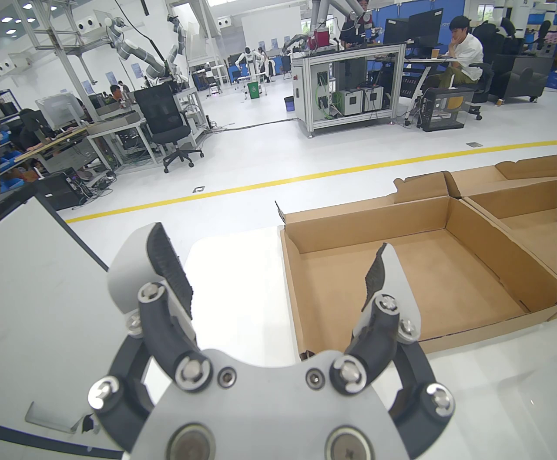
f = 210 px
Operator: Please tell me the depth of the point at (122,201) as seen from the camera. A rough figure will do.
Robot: 100 in or so.
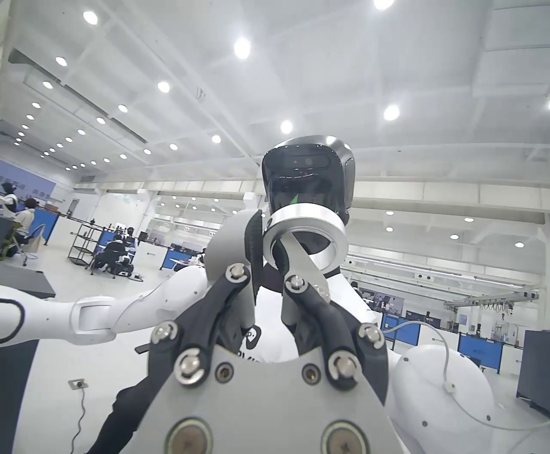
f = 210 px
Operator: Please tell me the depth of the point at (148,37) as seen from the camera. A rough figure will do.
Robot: 141 in or so.
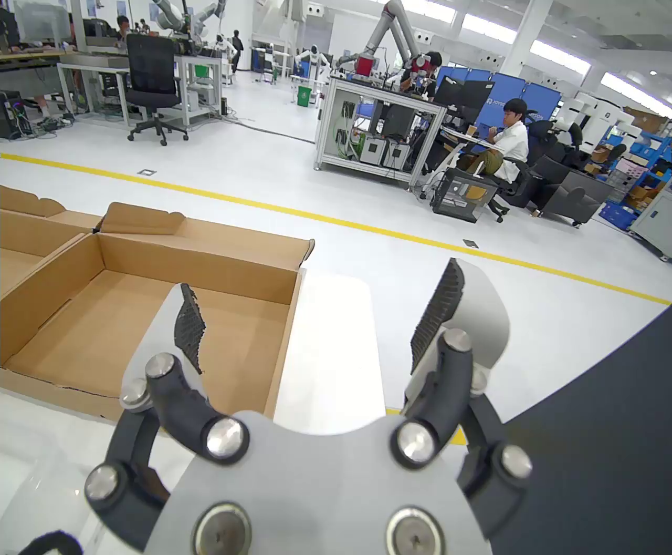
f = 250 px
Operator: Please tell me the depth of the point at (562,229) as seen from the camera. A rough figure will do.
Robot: 126 in or so.
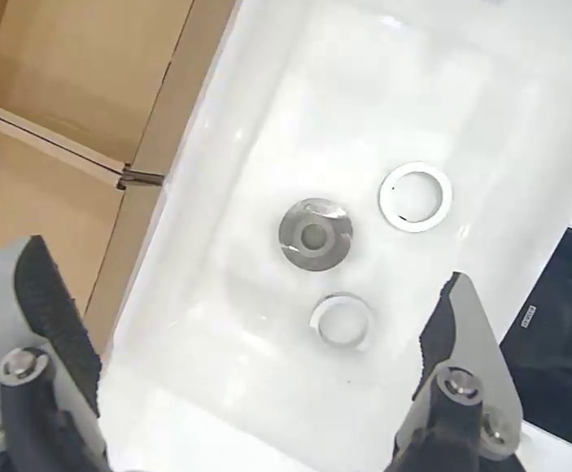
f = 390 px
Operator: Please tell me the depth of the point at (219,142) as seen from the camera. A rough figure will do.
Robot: 12 in or so.
